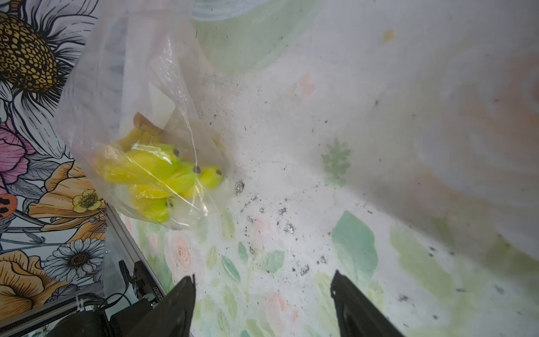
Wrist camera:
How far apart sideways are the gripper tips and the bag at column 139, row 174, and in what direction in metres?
left: 0.127

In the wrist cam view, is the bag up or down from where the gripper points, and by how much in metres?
up: 0.005

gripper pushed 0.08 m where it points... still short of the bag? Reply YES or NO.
YES

